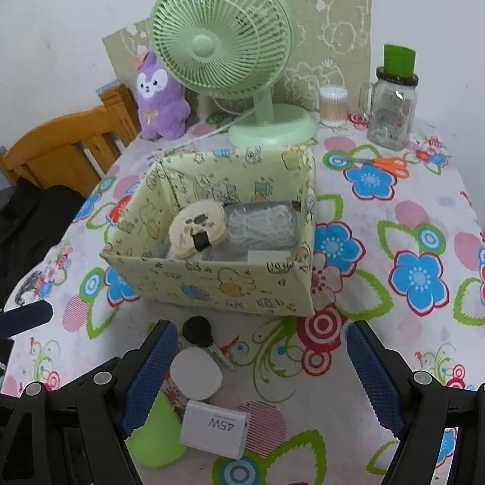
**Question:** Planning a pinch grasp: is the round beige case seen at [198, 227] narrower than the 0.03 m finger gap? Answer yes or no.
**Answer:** No.

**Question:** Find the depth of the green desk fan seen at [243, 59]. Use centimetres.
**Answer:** Depth: 26.8 cm.

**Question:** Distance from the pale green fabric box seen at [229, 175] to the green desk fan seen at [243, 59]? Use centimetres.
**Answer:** Around 15.9 cm.

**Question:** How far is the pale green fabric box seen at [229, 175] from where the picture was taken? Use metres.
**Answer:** The pale green fabric box seen at [229, 175] sits about 0.304 m away.

